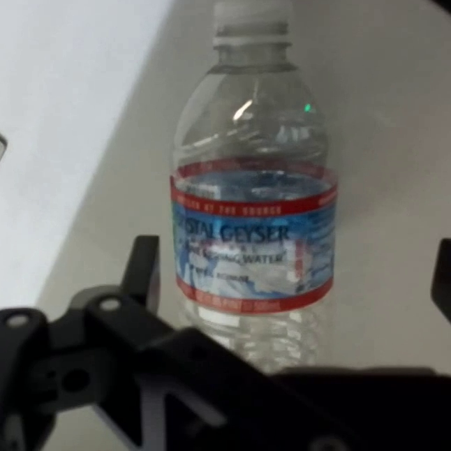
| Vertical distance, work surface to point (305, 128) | 2 inches. |
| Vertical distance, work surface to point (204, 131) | 2 inches. |
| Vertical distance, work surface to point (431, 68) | 0 inches. |
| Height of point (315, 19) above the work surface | 0 inches. |
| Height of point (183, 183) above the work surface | 2 inches. |
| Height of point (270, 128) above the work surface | 2 inches. |
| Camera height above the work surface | 9 inches. |
